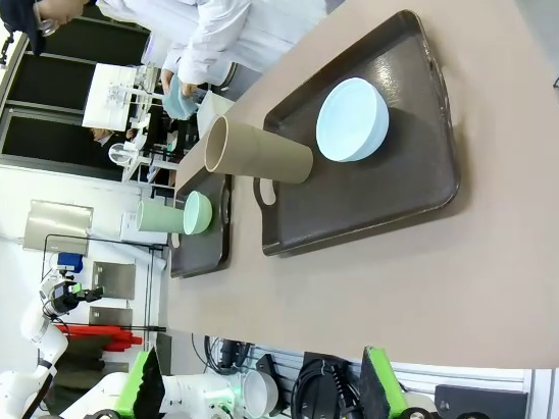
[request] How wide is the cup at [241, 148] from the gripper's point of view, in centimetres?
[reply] Maybe 7.0 cm.
